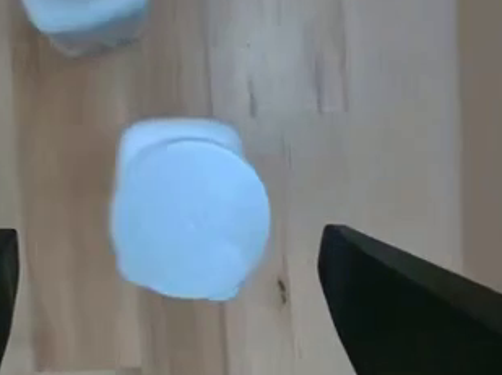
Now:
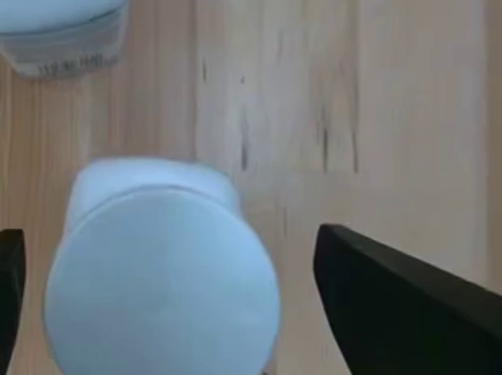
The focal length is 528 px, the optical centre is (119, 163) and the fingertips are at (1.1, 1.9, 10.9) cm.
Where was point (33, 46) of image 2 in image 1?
[79, 39]
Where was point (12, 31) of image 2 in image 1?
[63, 31]
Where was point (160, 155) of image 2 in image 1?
[182, 112]
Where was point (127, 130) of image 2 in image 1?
[155, 92]
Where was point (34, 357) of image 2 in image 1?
[101, 268]
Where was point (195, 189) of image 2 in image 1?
[211, 139]
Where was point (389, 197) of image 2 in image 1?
[374, 128]
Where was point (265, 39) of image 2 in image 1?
[265, 9]
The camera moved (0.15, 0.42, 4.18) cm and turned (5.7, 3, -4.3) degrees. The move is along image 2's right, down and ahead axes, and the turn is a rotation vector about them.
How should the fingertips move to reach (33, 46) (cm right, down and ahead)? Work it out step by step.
Match in image 1: (79, 39)
Lens distortion: small
Without the rotation = (79, 39) rotated by (-5.7, -3, 4.3) degrees = (59, 89)
Parallax in y = 89 - 46 = 43 px
Pixels from centre = 89 - 163 = -74 px
Depth = (focal length · move down - pixels from centre · move ahead) / parallax = (528 · 0.42 - (-74) · 4.18) / 43 = (221.76 - (-309.32)) / 43 = 531.08 / 43 = 12.4 cm
Right of the camera = (x - centre x) · depth / focal length = (33 - 119) · 12.4 / 528 = -2.0 cm
Down from the camera = (y - centre y) · depth / focal length = (46 - 163) · 12.4 / 528 = -2.7 cm
From the fingertips = (right, down, depth) - fingertips = (-2.0, -2.7, 12.4) - (1.1, 1.9, 10.9) = (-3.1, -4.6, 1.5) cm
Is that point where the fingertips would close? no
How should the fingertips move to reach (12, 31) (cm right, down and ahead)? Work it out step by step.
Match in image 1: (63, 31)
Lens distortion: small
Without the rotation = (63, 31) rotated by (-5.7, -3, 4.3) degrees = (44, 80)
Parallax in y = 80 - 31 = 49 px
Pixels from centre = 80 - 163 = -83 px
Depth = (focal length · move down - pixels from centre · move ahead) / parallax = (528 · 0.42 - (-83) · 4.18) / 49 = (221.76 - (-346.94)) / 49 = 568.7 / 49 = 11.6 cm
Right of the camera = (x - centre x) · depth / focal length = (12 - 119) · 11.6 / 528 = -2.4 cm
Down from the camera = (y - centre y) · depth / focal length = (31 - 163) · 11.6 / 528 = -2.9 cm
From the fingertips = (right, down, depth) - fingertips = (-2.4, -2.9, 11.6) - (1.1, 1.9, 10.9) = (-3.5, -4.8, 0.7) cm
Is that point where the fingertips would close? no
